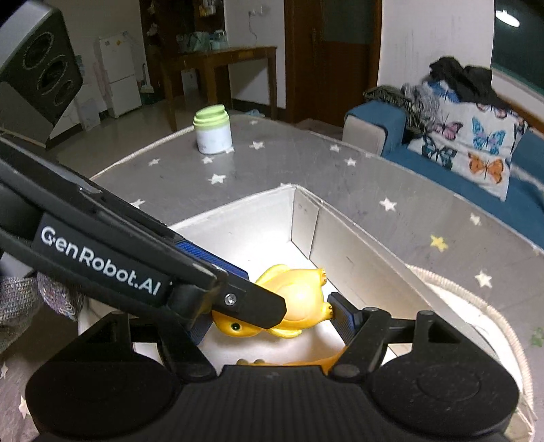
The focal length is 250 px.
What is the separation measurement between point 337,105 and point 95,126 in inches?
145.93

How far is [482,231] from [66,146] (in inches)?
170.98

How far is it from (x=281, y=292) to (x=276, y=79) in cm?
245.4

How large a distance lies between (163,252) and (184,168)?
351 mm

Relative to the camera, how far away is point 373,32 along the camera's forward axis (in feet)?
4.08

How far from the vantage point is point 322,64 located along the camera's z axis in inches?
73.03

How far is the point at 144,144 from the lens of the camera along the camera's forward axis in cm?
218.3

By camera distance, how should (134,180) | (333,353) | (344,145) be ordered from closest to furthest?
(333,353)
(134,180)
(344,145)

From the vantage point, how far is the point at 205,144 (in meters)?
0.40

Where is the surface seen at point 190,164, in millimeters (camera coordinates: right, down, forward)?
(-134, -116, 393)

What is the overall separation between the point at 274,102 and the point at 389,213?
92.31 inches

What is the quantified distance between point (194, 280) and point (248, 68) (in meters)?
2.71

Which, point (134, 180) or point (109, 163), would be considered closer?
point (134, 180)

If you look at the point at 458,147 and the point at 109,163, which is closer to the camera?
the point at 458,147

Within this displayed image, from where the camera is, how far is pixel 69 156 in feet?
7.78

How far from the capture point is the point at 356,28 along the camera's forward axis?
143.7 centimetres

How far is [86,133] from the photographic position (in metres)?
2.94

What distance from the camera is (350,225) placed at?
172mm

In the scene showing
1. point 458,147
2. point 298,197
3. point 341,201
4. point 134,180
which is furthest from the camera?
point 458,147

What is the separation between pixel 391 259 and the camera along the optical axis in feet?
0.49

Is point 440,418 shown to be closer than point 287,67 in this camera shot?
Yes

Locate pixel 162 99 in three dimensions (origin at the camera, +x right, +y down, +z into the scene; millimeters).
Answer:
(-1800, -2213, 3423)

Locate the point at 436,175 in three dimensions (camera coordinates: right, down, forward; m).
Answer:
(0.762, -0.274, 0.968)
